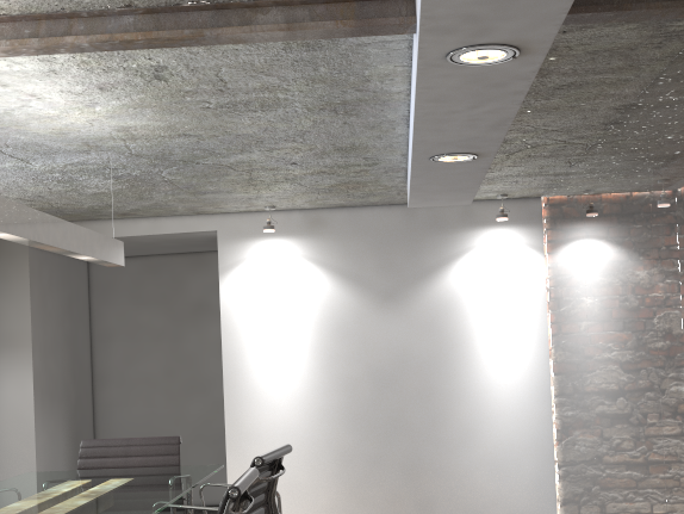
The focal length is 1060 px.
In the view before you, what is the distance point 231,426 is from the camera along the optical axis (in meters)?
7.03

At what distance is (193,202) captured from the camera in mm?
6576

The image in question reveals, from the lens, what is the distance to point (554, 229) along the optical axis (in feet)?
21.4

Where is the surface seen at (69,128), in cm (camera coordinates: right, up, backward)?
(-110, 52, -433)

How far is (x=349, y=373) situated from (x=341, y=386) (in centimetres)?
10

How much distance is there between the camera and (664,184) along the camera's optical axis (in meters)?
3.84

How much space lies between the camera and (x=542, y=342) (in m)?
6.96

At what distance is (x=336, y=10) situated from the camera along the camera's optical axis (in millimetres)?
2878

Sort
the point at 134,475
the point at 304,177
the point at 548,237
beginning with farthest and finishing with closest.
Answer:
the point at 548,237 > the point at 304,177 > the point at 134,475

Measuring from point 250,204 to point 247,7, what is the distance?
393cm

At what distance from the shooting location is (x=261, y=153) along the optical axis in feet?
16.6

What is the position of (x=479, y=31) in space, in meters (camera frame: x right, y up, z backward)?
(0.36, 0.58, -2.76)

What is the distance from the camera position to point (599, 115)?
4.52 metres

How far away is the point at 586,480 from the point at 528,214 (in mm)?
2016

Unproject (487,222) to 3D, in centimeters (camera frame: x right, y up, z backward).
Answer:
(97, 23, -704)

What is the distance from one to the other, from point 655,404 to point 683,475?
42 cm

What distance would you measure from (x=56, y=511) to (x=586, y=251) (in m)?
3.07

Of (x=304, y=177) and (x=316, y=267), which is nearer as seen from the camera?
(x=304, y=177)

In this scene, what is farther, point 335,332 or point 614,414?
point 335,332

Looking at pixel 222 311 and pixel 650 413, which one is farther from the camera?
pixel 222 311

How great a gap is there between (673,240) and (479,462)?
3.49 m

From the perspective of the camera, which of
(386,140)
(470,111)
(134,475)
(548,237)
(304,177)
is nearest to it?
(470,111)

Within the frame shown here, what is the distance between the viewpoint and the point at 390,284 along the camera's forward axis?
7.05 meters
